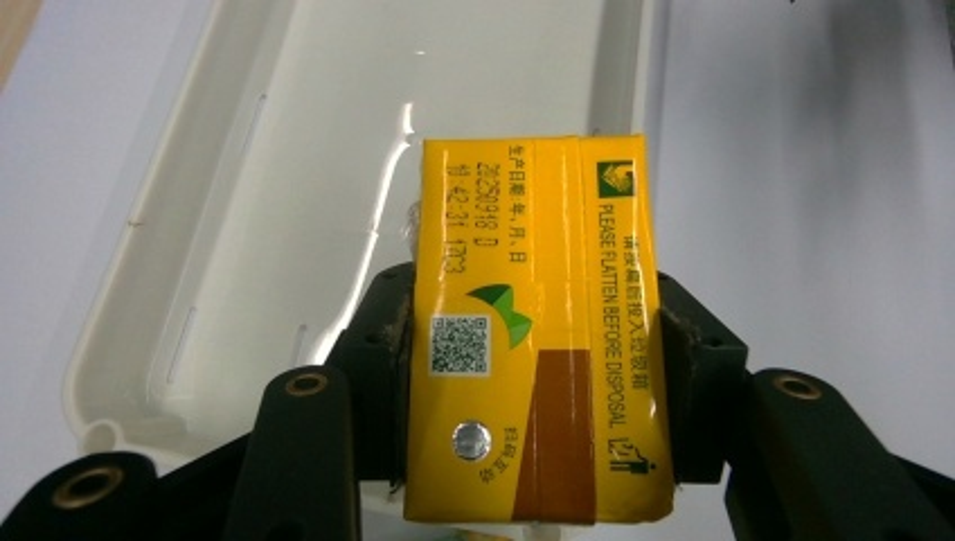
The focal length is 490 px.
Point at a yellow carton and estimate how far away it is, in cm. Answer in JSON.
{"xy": [539, 445], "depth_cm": 7.9}
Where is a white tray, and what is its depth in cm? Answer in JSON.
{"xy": [327, 82], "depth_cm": 25.9}
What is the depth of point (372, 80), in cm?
25.7
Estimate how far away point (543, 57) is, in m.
0.253
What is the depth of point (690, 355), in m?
0.073
